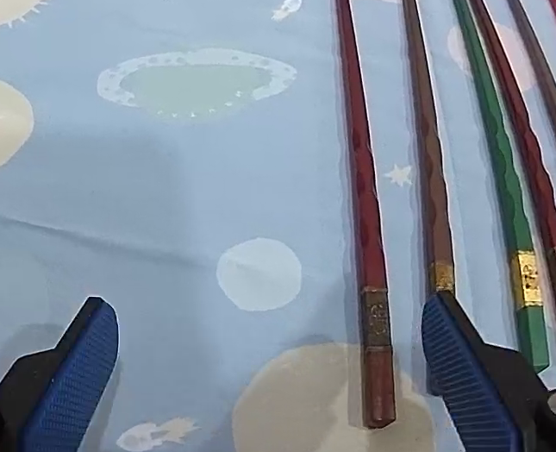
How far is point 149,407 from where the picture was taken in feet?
0.438

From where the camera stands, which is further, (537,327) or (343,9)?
(343,9)

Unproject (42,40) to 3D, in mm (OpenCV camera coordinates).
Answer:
(-101, -77, 201)

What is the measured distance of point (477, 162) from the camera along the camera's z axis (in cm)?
18.3

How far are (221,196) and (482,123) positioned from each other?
105 mm

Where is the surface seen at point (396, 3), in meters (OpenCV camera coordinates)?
(0.056, -0.102, 0.228)

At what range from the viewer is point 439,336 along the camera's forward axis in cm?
11.4

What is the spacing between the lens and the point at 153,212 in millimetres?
164

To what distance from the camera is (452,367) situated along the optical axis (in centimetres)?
10.5

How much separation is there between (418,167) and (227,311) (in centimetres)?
8.3

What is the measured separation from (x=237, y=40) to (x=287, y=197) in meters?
0.078

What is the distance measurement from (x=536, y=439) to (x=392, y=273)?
8.8 cm

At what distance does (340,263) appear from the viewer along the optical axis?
160 mm

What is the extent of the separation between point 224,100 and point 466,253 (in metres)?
0.101

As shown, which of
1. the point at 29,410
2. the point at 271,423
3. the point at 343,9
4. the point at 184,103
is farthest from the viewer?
the point at 343,9

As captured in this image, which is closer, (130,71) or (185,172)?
(185,172)

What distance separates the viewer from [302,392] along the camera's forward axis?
0.456 ft

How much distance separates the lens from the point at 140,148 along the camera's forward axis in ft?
0.577

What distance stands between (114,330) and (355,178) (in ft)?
0.311

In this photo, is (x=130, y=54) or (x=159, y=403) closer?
(x=159, y=403)

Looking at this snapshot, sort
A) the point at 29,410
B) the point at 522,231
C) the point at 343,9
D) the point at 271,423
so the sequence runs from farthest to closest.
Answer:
1. the point at 343,9
2. the point at 522,231
3. the point at 271,423
4. the point at 29,410

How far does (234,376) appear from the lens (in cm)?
14.0

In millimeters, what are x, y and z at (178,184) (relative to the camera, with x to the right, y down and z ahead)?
(-32, -13, 170)
